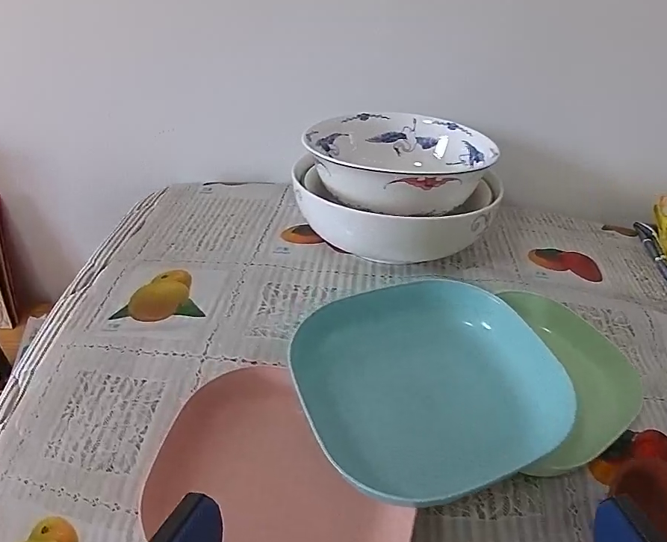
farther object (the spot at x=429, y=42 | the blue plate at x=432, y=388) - the spot at x=429, y=42
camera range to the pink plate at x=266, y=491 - 230 mm
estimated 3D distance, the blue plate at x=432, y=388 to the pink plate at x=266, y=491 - 113 mm
